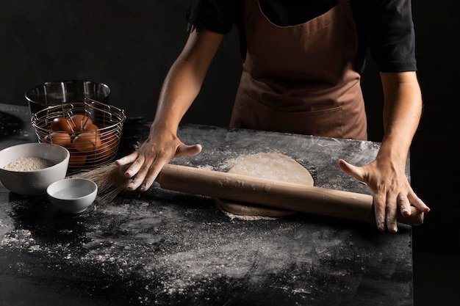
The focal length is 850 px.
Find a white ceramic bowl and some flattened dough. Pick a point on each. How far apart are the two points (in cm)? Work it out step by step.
White ceramic bowl: pixel (72, 194), depth ≈ 156.4 cm
Flattened dough: pixel (267, 172), depth ≈ 164.4 cm
Gap across the image ≈ 36.4 cm
Depth gap = 164.4 - 156.4 = 8.0 cm
Total distance = √(gap across the image² + depth gap²) = √(36.4² + 8.0²) = 37.3 cm
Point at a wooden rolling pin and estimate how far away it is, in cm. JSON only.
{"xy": [273, 194], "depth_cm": 153.3}
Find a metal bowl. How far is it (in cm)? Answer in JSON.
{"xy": [65, 93], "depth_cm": 197.1}
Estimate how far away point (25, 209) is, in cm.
154.8
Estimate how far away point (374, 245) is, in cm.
146.3
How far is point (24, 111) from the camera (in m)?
1.931
